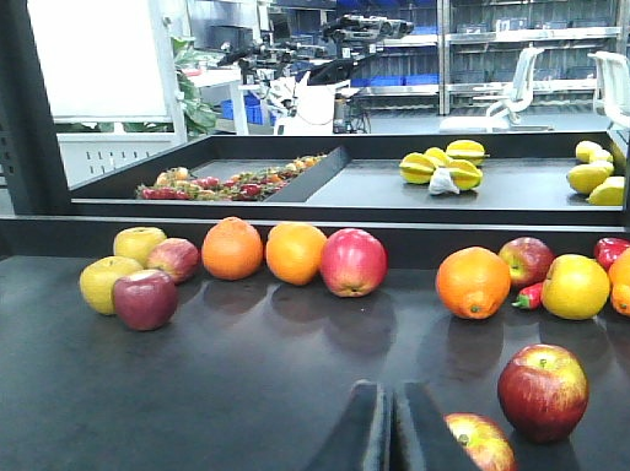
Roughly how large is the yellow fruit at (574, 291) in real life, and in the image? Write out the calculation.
True size ≈ 7.9 cm
Edge pixels: (566, 318), (586, 257)
Size in pixels = √((586 − 566)² + (318 − 257)²) = 64 px
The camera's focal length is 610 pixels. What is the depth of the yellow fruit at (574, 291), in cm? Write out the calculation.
Distance from the camera = focal length × true size / size in pixels = 610 × 7.9 / 64 = 75.3 cm
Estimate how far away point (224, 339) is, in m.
0.72
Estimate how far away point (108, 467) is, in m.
0.52
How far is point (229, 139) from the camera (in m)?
1.71
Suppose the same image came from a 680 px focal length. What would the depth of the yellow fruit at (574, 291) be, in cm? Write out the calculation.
Distance from the camera = focal length × true size / size in pixels = 680 × 7.9 / 64 = 83.9 cm
